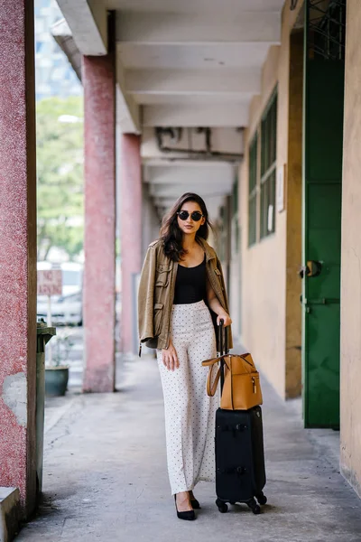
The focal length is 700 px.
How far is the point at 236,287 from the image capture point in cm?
1806

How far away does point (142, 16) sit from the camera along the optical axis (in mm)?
8625

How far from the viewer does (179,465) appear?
4156mm

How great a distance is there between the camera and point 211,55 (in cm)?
1022

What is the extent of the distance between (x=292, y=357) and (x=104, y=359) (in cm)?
248

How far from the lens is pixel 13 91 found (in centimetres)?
404

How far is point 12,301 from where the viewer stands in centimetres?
404

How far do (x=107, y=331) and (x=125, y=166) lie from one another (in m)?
5.46

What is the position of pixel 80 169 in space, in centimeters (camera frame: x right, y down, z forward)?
(-376, -383, 2648)

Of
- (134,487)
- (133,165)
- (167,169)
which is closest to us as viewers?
(134,487)

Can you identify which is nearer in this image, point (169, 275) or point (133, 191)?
point (169, 275)

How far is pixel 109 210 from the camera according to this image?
8906 millimetres

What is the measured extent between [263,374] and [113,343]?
240 centimetres

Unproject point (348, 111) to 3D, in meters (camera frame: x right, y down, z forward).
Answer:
(1.13, -1.07, 4.73)

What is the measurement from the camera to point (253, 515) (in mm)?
4176

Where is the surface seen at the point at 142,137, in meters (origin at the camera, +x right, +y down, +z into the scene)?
(-0.80, -2.76, 14.55)

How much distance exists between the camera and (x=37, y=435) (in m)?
4.44

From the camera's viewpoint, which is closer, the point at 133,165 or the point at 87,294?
the point at 87,294

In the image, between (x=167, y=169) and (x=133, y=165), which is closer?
(x=133, y=165)

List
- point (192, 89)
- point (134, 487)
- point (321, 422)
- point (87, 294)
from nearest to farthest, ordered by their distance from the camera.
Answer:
point (134, 487)
point (321, 422)
point (87, 294)
point (192, 89)

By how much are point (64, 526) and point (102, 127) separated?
231 inches

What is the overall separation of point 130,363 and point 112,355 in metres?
3.10

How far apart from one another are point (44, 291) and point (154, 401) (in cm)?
191
